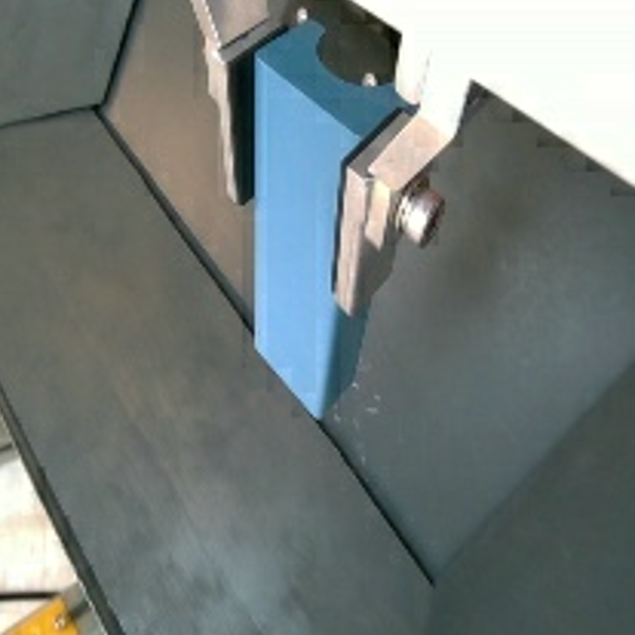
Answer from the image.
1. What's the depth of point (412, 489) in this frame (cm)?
Its depth is about 39.2 centimeters.
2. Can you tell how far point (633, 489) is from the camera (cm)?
Roughly 28.0 centimeters from the viewpoint.
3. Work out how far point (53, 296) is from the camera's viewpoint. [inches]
17.6 inches.
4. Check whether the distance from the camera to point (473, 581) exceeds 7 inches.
yes
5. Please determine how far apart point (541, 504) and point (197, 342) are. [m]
Approximately 0.292 meters.
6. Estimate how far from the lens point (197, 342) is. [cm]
The depth is 43.7 centimeters.
